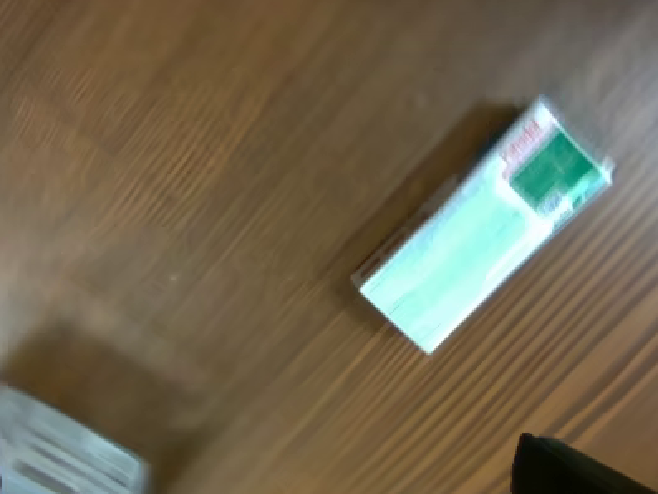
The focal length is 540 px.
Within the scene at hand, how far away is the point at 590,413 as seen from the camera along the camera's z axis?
0.329 metres

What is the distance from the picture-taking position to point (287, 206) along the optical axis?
0.277 m

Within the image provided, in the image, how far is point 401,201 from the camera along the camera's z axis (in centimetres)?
28.4

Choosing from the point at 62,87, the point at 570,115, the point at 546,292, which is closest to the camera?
the point at 62,87

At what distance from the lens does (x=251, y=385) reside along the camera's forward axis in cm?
29.7

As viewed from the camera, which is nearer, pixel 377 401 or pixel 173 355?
pixel 173 355

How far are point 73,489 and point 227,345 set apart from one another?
0.102 metres

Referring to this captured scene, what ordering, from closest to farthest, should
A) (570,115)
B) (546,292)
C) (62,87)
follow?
(62,87) < (570,115) < (546,292)

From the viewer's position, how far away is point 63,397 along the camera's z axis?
285mm

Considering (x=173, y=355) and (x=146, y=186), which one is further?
(x=173, y=355)

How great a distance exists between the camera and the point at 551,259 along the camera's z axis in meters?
0.302

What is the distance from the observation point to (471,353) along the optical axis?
1.016ft

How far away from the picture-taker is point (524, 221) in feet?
0.868

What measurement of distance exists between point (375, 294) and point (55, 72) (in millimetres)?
188

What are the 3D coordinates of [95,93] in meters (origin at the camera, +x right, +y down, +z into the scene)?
(-0.114, -0.075, 0.252)

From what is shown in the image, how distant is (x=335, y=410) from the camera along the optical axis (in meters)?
0.308

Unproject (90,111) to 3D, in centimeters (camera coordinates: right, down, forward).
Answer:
(-11.7, -6.6, 25.3)

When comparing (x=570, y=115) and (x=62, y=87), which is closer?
(x=62, y=87)

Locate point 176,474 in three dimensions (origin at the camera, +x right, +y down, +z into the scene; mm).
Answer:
(-90, 134, 305)

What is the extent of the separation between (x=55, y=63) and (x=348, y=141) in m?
0.147

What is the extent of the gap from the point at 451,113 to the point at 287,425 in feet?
0.625

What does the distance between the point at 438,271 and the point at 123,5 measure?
0.195 metres

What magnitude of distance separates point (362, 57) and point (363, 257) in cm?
10.0
